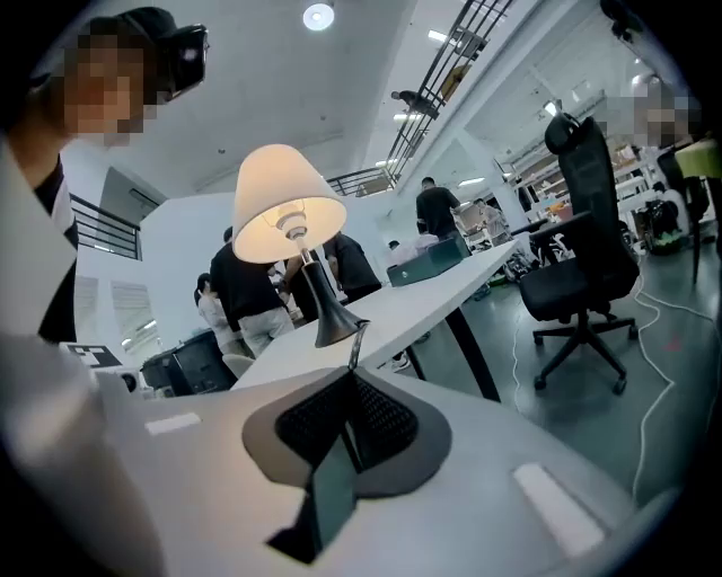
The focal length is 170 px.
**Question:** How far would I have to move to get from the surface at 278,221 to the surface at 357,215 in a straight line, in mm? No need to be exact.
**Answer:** My estimate is 2516 millimeters.

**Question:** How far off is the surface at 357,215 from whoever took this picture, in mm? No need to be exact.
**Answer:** Looks like 2605 millimeters.

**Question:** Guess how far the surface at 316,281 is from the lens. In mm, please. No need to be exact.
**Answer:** Approximately 285 millimeters.

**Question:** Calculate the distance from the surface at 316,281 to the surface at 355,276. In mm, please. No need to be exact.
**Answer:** Estimated: 1186 millimeters.

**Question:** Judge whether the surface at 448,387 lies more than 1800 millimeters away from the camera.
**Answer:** no

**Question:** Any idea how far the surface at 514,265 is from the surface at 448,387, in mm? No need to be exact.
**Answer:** Estimated: 1790 millimeters.

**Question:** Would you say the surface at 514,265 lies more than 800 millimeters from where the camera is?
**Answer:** yes

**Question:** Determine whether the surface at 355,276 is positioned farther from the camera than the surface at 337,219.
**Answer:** yes

